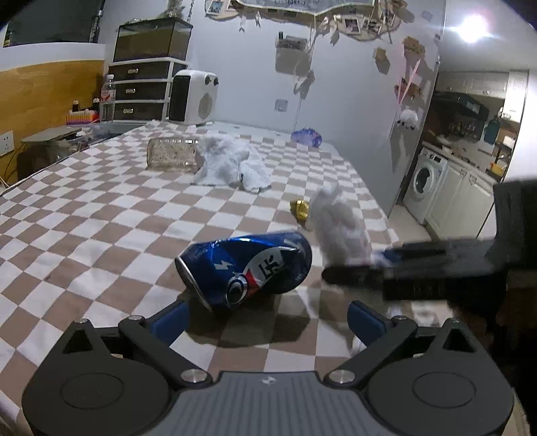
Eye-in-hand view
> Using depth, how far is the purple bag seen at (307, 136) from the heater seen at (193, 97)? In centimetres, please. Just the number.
43.5
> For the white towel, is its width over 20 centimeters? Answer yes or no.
no
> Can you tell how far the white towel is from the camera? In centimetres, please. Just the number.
43.0
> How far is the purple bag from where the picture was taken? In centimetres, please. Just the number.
81.2
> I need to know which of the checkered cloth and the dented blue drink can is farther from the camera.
checkered cloth
